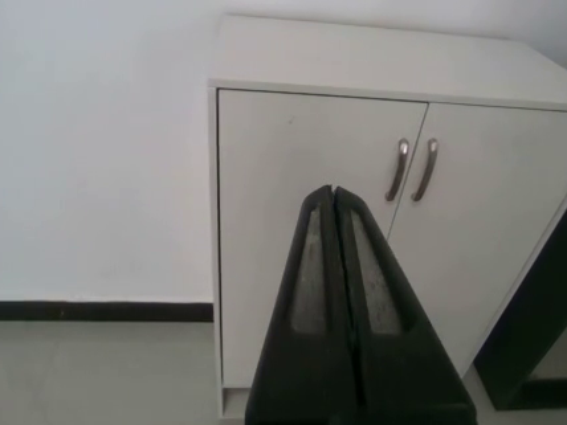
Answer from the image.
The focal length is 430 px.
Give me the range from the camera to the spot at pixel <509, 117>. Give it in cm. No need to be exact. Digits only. 51
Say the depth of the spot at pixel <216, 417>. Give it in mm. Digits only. 935
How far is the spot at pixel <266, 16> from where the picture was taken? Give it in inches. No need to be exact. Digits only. 27
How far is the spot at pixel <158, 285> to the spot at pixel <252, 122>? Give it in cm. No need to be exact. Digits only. 66
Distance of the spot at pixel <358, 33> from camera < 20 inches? nope
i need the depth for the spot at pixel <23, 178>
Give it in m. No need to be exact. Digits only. 0.84
